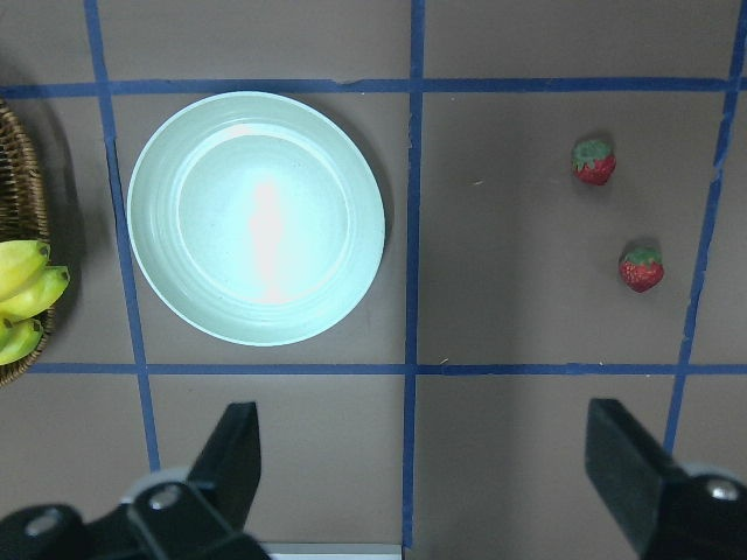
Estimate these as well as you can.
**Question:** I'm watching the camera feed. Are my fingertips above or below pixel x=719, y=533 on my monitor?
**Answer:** above

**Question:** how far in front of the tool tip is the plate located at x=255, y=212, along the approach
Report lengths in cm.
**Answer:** 28.7

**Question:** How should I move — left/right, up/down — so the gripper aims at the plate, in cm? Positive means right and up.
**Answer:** [-12.0, 3.2]

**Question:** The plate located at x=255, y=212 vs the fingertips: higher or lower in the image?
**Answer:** higher

